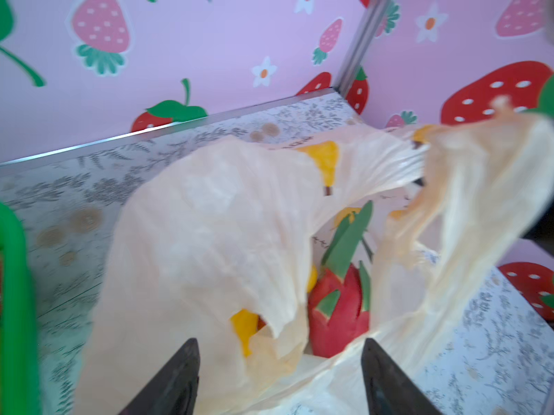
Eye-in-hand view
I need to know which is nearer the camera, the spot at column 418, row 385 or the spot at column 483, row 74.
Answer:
the spot at column 418, row 385
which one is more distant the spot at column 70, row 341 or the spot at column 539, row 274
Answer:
The spot at column 539, row 274 is more distant.
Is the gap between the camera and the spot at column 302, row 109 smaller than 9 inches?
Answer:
nope
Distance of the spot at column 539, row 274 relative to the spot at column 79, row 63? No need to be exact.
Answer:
Roughly 35 inches in a straight line.
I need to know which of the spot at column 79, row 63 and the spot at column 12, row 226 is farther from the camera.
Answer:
Farther: the spot at column 79, row 63
